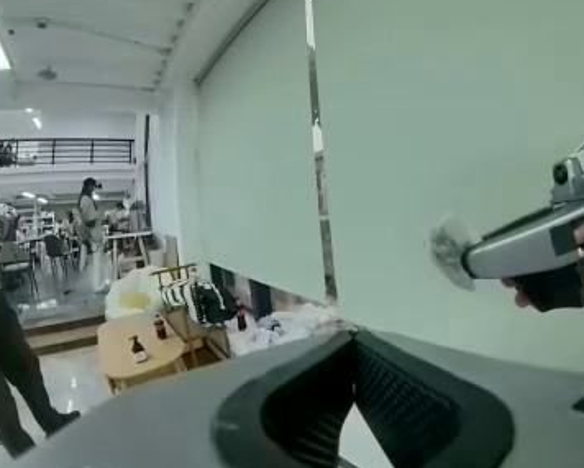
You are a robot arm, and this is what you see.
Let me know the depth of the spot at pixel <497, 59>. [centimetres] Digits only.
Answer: 43.0
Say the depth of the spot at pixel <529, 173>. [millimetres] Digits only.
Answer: 438
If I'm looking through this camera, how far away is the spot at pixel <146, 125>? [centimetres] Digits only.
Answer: 628.8
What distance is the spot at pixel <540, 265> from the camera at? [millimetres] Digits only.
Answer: 110
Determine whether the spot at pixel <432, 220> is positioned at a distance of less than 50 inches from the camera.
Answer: yes
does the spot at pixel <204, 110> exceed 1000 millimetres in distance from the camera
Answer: yes
